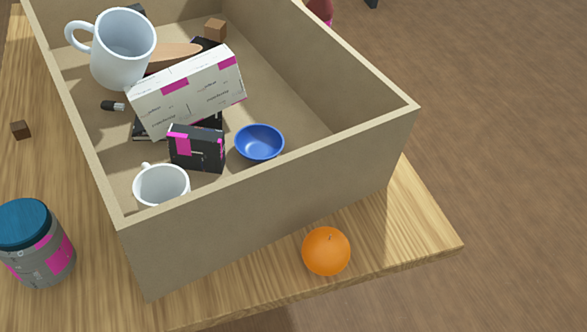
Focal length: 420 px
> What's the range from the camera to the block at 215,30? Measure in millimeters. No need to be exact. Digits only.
875
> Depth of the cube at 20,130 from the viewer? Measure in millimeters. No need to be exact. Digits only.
663
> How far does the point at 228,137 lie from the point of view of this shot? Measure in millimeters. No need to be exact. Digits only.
720
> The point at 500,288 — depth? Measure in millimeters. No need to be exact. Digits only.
1272
